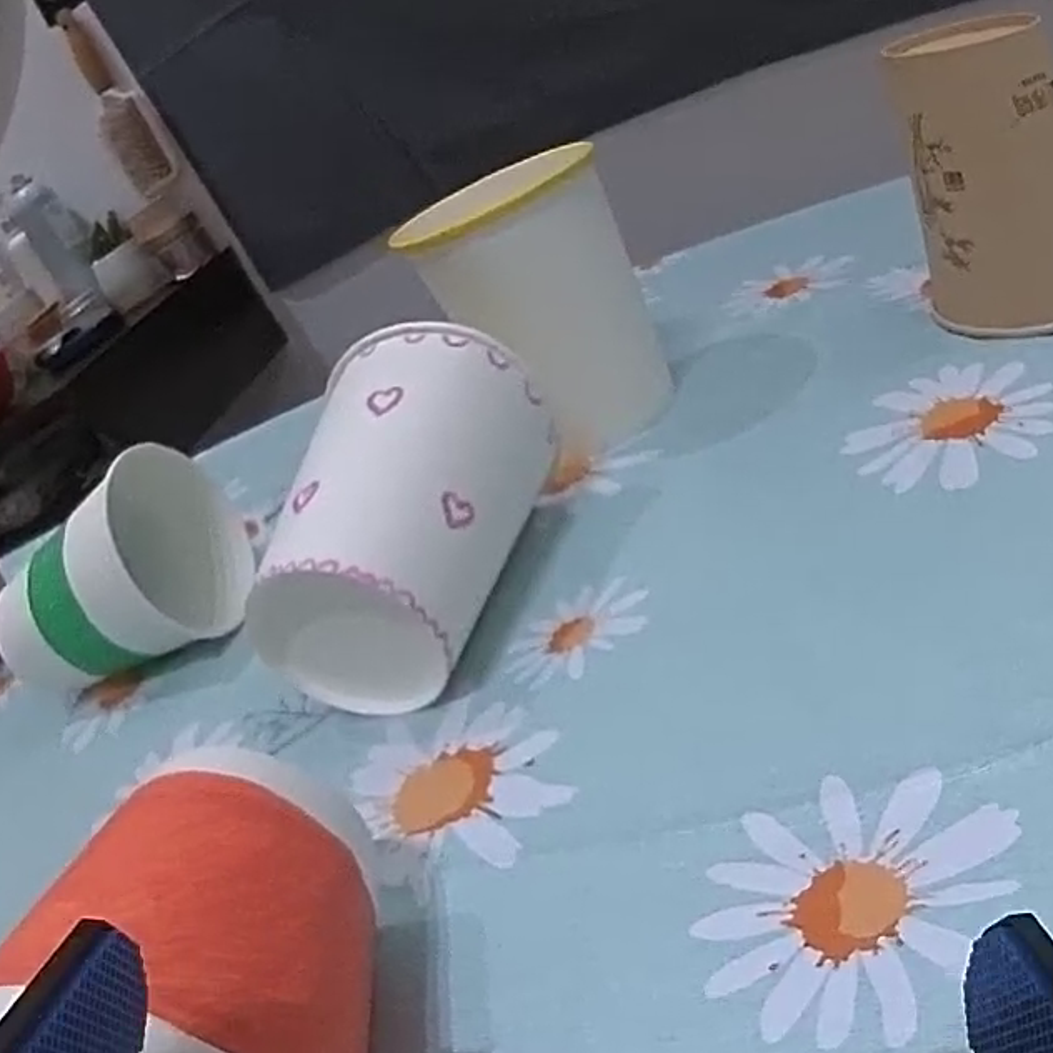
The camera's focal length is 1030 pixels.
**Question:** Give me the longest visible dimension of the heart-patterned cup @ column 429, row 454. Use inches. No need to be exact.
**Answer:** 4 inches

**Question:** Looking at the heart-patterned cup @ column 429, row 454, how wide is it, in inches? No need to be exact.
**Answer:** 2 inches

**Question:** At what distance from the camera does the brown cup @ column 1012, row 199 appear, in inches? No need to be exact.
**Answer:** 10 inches

**Question:** Report the depth value at the heart-patterned cup @ column 429, row 454. Use inches. No need to be exact.
**Answer:** 10 inches

